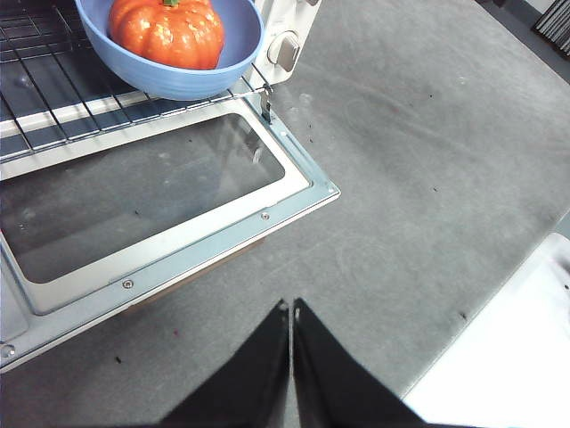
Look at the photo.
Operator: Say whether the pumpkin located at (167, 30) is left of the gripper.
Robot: Yes.
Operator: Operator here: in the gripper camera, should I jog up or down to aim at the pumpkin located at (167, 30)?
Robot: That's a move up.
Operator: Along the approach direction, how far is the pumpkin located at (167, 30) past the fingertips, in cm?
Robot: 21.7 cm ahead.
